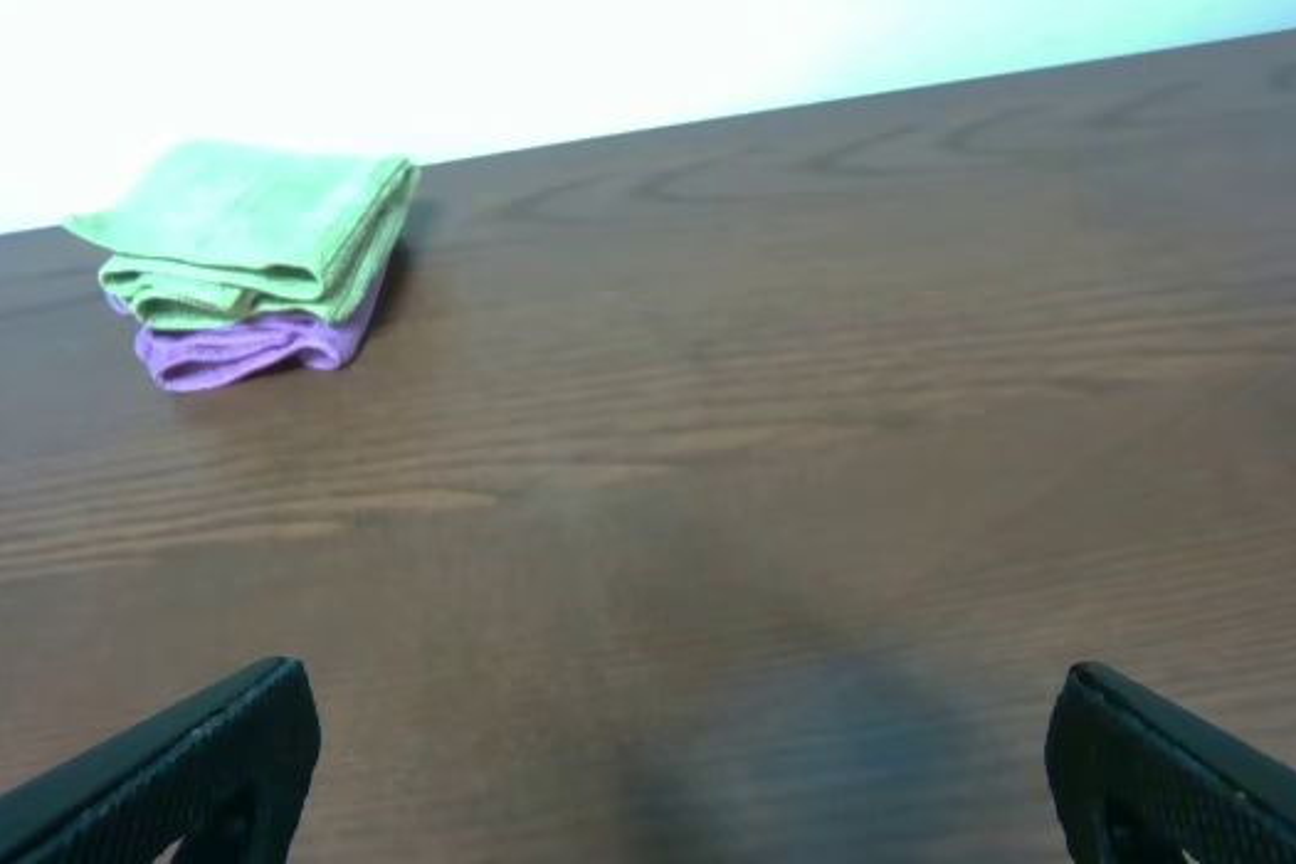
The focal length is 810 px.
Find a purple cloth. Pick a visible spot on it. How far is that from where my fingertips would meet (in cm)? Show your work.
Where the fingertips would meet: at (667, 705), depth ≈ 9.5 cm
Purple cloth: at (201, 359), depth ≈ 40.1 cm
Forward = object depth - fingertip depth = 40.1 - 9.5 = 30.6 cm
Right of the fingertips ≈ -23.8 cm
Down from the fingertips ≈ -6.5 cm
Straight-line distance = sqrt(forward^2 + right^2 + down^2) = sqrt(30.6^2 + (-23.8)^2 + (-6.5)^2) = 39.3 cm
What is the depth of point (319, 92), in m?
0.562
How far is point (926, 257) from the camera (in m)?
0.427
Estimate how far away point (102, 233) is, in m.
0.374
